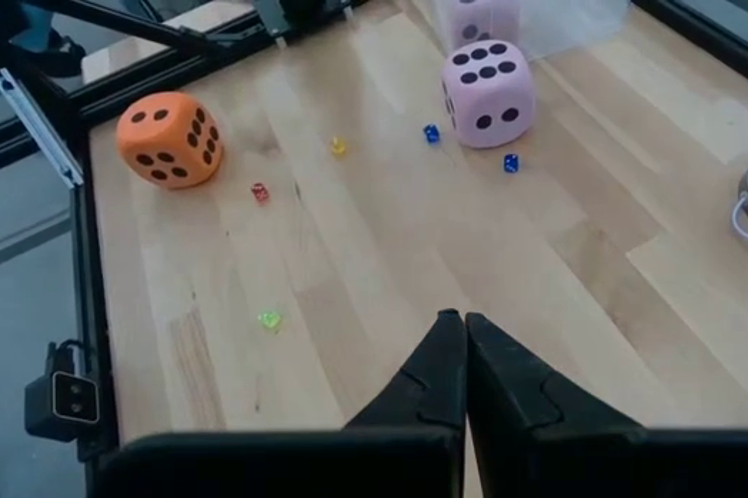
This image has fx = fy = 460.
Question: What's the distance to the pink die near (487,79) from the camera position? Write numbers in words.
Answer: seventeen inches

Question: How distant is the pink die near (487,79) from the small blue die near (513,161)? Write numbers in words.
Answer: three inches

Question: How wide is the pink die near (487,79), so I know how far to open the claw? Write numbers in words.
Answer: three inches

